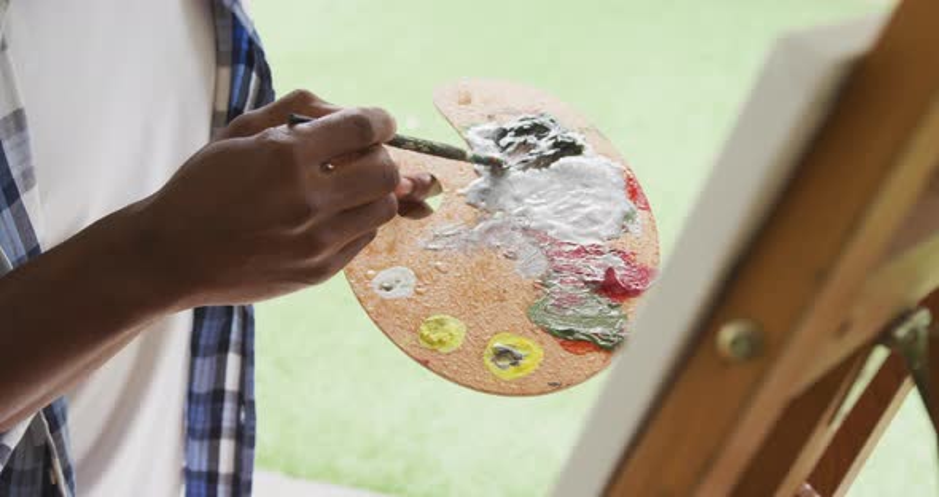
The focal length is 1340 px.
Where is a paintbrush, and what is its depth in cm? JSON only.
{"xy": [425, 147], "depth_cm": 77.1}
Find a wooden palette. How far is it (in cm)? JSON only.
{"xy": [483, 268], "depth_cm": 79.2}
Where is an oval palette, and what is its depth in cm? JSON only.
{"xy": [514, 249], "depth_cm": 80.5}
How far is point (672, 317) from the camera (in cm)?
43.3
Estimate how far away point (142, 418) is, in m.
0.789
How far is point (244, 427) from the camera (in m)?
0.838
